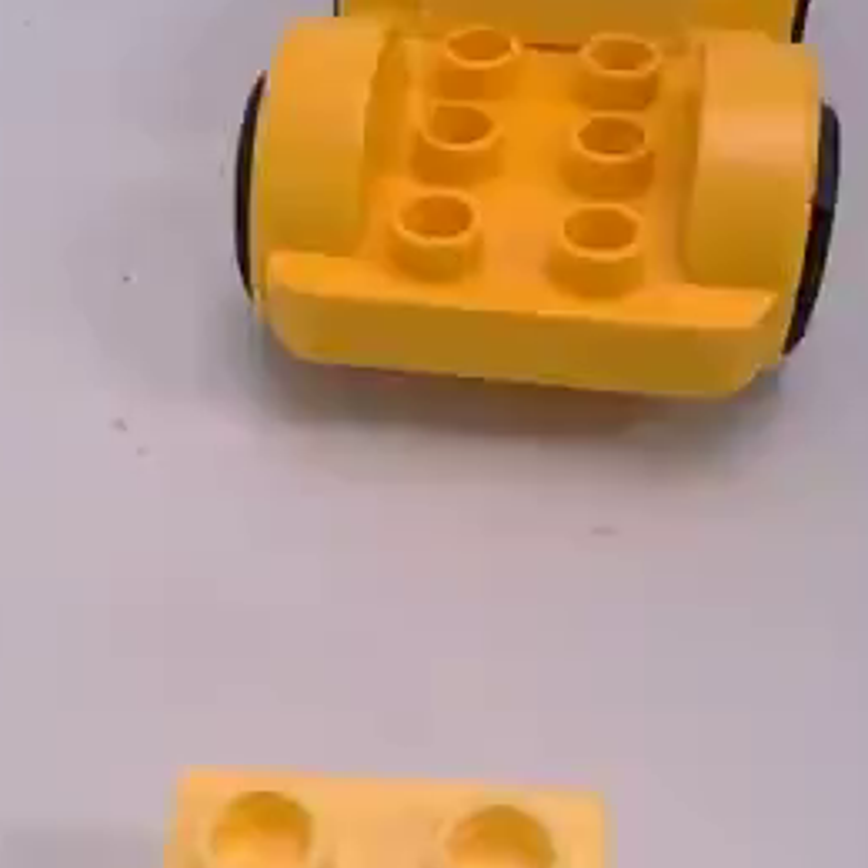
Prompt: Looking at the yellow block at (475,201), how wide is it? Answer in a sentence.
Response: It measures about 2.2 inches.

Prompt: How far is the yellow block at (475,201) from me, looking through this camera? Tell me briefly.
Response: Depth: 5.4 inches.

